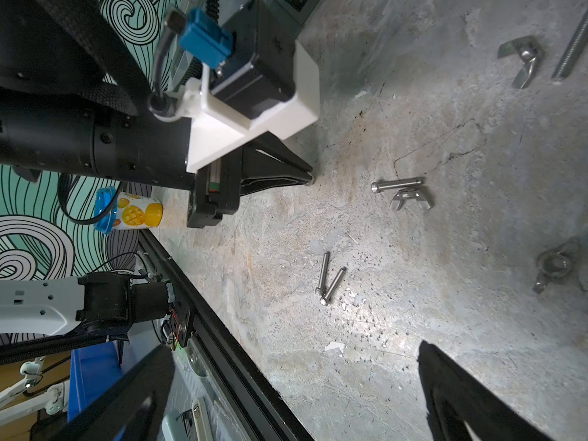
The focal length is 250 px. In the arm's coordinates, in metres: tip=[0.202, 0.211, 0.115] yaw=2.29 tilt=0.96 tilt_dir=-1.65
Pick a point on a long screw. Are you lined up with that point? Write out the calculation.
Long screw: at (558, 75)
Where the gripper would land, going straight down: (404, 316)
Offset right in the image ≈ 0.088 m
Offset up in the image ≈ 0.123 m
Image right, in the arm's axes = (cos(yaw), sin(yaw)) = (cos(2.29), sin(2.29)) = (-0.659, 0.752)
Image up, in the arm's axes = (-sin(yaw), cos(yaw)) = (-0.752, -0.659)
Move = offset right × image right + offset up × image up = 0.088 × (-0.659, 0.752) + 0.123 × (-0.752, -0.659) = (-0.150, -0.015) m
Goal = tip + move = (0.202, 0.211) + (-0.150, -0.015) = (0.052, 0.196) m
Distance to move = √((-0.150)² + (-0.015)²) = 0.151 m
Lined up (within 0.02 m)? 0.151 ≥ 0.02, so no
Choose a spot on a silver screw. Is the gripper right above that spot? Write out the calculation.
Silver screw: at (325, 297)
Where the gripper would land, going straight down: (404, 316)
Offset right in the image ≈ -0.064 m
Offset up in the image ≈ 0.006 m
Image right, in the arm's axes = (cos(yaw), sin(yaw)) = (cos(2.29), sin(2.29)) = (-0.659, 0.752)
Image up, in the arm's axes = (-sin(yaw), cos(yaw)) = (-0.752, -0.659)
Move = offset right × image right + offset up × image up = -0.064 × (-0.659, 0.752) + 0.006 × (-0.752, -0.659) = (0.038, -0.052) m
Goal = tip + move = (0.202, 0.211) + (0.038, -0.052) = (0.240, 0.159) m
Distance to move = √(0.038² + (-0.052)²) = 0.064 m
Lined up (within 0.02 m)? 0.064 ≥ 0.02, so no
